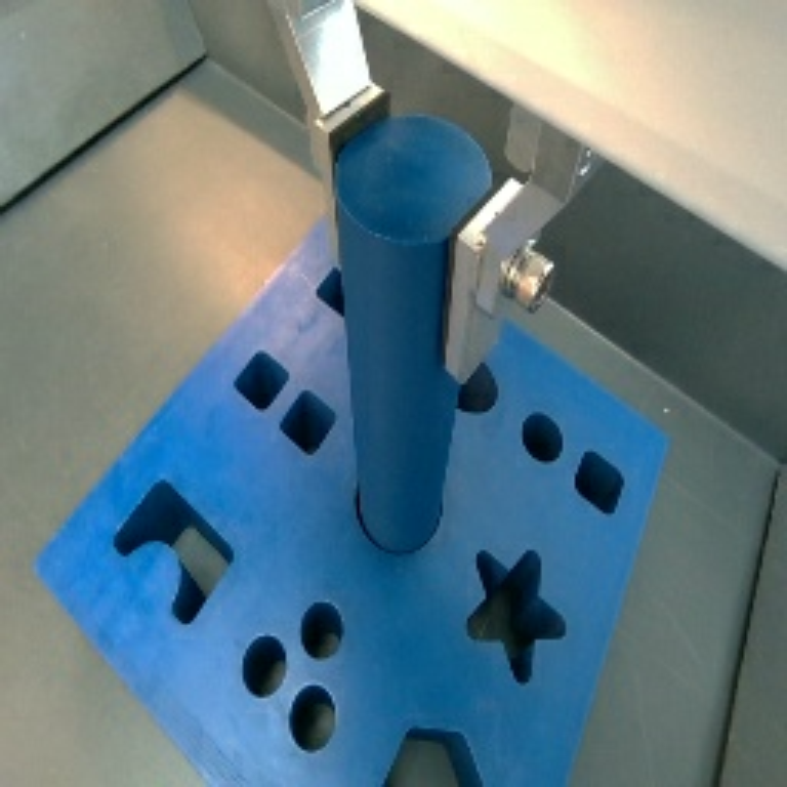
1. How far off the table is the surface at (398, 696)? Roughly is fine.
Its height is 2 inches.
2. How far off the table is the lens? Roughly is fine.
It's 11 inches up.
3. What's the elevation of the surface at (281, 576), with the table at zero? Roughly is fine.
It's 2 inches up.
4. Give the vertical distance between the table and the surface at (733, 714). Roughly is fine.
Its height is 0 inches.
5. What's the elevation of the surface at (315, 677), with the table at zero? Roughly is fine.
It's 2 inches up.
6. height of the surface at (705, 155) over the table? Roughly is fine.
Its height is 9 inches.
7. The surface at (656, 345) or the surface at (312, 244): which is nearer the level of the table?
It's the surface at (656, 345).
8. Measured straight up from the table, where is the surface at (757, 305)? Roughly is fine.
It's 3 inches up.
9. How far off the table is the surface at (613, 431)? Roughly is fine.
Its height is 2 inches.
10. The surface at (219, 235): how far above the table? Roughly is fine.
Its height is 0 inches.
